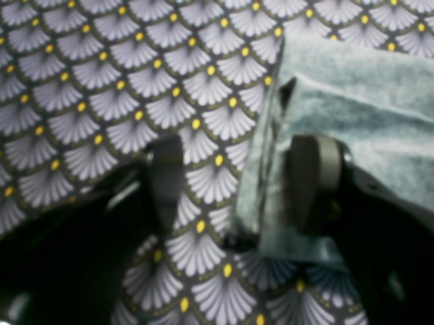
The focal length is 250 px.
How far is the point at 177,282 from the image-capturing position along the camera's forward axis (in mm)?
131

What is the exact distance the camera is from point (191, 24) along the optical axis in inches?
6.99

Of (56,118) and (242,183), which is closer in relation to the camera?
(242,183)

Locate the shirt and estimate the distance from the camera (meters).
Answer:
[397, 112], 0.122 meters

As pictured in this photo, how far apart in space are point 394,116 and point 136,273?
0.527ft

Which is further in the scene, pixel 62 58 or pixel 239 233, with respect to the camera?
pixel 62 58

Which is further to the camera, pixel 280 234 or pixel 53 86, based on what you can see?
pixel 53 86

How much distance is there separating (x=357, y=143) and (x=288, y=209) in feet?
0.17

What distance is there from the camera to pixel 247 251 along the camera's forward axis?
0.13 m

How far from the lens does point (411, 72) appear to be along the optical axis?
0.430ft

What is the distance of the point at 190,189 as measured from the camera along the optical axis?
14.5cm

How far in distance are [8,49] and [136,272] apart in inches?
7.16

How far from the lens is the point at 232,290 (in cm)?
12.7

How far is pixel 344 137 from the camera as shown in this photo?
124 millimetres

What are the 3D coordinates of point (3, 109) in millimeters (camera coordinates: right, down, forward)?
(-140, -34, 173)

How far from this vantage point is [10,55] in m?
0.18

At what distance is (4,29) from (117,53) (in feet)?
0.30

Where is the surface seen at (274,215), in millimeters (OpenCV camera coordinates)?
(28, 25, 114)
